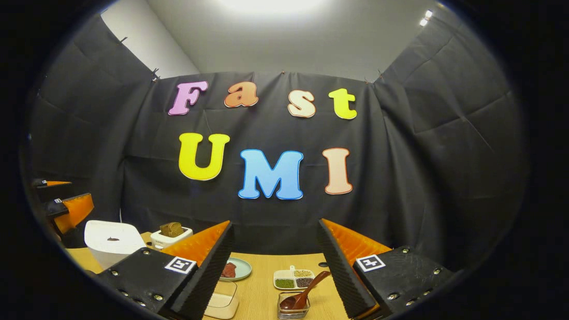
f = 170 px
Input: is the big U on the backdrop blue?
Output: No, the big U is yellow.
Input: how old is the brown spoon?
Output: Can't tell from a photo
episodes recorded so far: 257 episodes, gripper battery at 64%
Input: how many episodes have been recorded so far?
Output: 257 episodes have been recorded so far.
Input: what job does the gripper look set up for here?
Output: Scooping or handling food
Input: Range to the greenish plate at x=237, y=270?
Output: From the lens, the greenish plate at x=237, y=270 is about 21 in away.
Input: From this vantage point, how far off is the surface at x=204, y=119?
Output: The image puts the surface at x=204, y=119 at a depth of 38 in.
